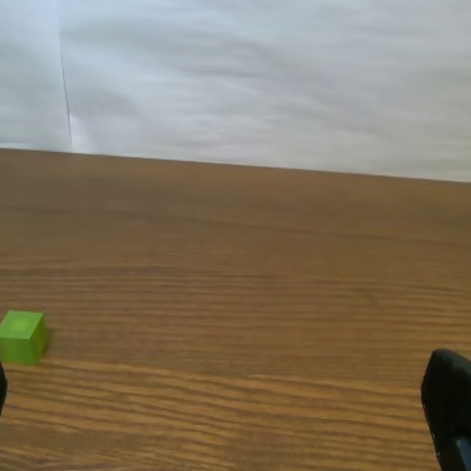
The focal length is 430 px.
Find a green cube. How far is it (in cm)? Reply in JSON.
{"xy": [20, 332], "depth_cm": 30.5}
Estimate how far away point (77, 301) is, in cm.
37.2
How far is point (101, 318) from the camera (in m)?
0.355
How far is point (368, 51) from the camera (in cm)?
54.3
